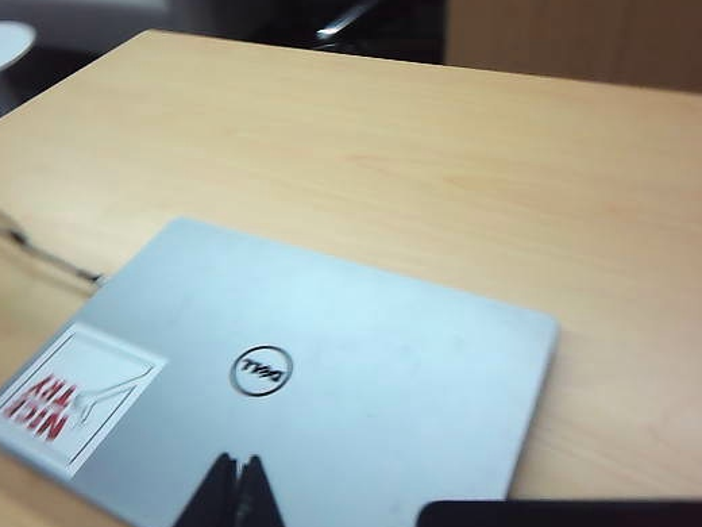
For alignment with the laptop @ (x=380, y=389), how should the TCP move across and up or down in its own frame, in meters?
Right: 0.054 metres, down: 0.193 metres
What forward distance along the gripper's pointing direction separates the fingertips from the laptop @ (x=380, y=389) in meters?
0.214 metres
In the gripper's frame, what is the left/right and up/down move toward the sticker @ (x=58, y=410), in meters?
Left: 0.152 metres, down: 0.220 metres
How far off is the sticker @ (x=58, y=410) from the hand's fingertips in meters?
0.345 metres
